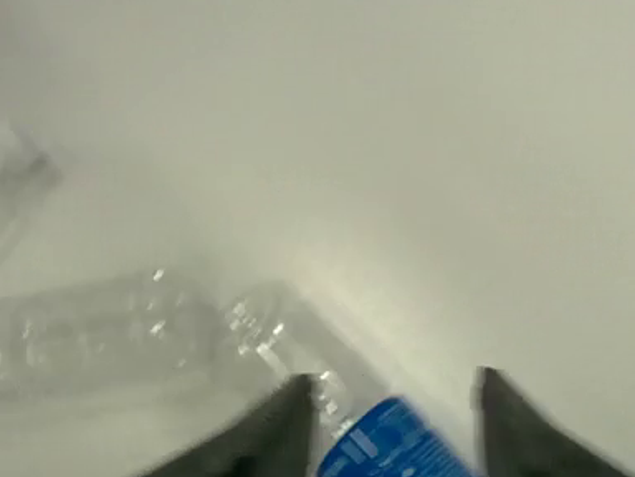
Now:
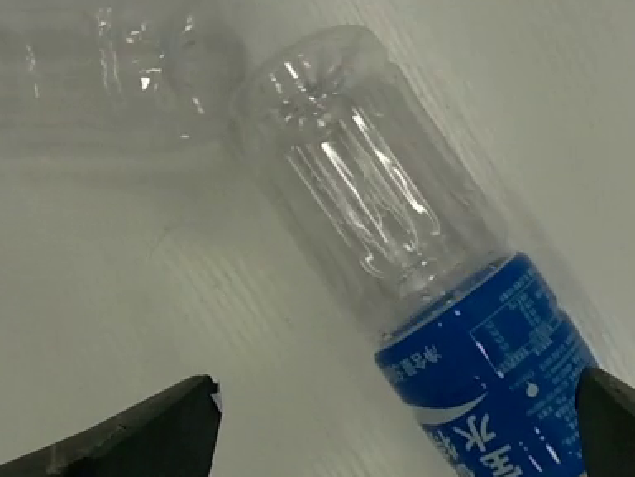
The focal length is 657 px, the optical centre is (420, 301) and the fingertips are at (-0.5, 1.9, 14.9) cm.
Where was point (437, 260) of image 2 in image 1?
[345, 406]
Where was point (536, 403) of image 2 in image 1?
out of view
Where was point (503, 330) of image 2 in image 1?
[383, 438]
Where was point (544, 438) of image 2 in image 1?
out of view
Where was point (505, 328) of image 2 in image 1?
[384, 436]
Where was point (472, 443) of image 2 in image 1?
out of view
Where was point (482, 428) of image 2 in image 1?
out of view
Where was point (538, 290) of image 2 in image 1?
[405, 412]
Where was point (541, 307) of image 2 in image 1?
[408, 422]
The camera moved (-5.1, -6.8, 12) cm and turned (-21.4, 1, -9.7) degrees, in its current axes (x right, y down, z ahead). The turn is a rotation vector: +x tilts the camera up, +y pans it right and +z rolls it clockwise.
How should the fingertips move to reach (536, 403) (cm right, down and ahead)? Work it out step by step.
In image 1: out of view, so can't triangulate
Estimated depth ~ 20.5 cm
Right of the camera = (x - centre x) * depth / focal length = (536 - 420) * 20.5 / 657 = 3.6 cm
Down from the camera = (y - centre y) * depth / focal length = (403 - 301) * 20.5 / 657 = 3.2 cm
From the fingertips = (right, down, depth) - fingertips = (3.6, 3.2, 20.5) - (-0.5, 1.9, 14.9) = (4.1, 1.3, 5.6) cm
If I closed now, would that point be between the fingertips? no
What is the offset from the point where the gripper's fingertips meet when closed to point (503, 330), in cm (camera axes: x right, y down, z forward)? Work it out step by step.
In image 1: (383, 438)
Lens distortion: small
Corrected for the turn = (383, 438) rotated by (21.4, -1, 9.7) degrees = (370, 182)
Disparity in y = 182 - 330 = -148 px
Pixels from centre = 182 - 301 = -119 px
Depth = (focal length * move down - pixels from centre * move ahead) / disparity = (657 * (-6.8) - (-119) * 12) / (-148) = (-4467.6 - (-1428)) / (-148) = -3039.6 / (-148) = 20.5 cm
Right of the camera = (x - centre x) * depth / focal length = (503 - 420) * 20.5 / 657 = 2.6 cm
Down from the camera = (y - centre y) * depth / focal length = (330 - 301) * 20.5 / 657 = 0.9 cm
From the fingertips = (right, down, depth) - fingertips = (2.6, 0.9, 20.5) - (-0.5, 1.9, 14.9) = (3.1, -1.0, 5.6) cm
If I closed now, would that point be between the fingertips? no
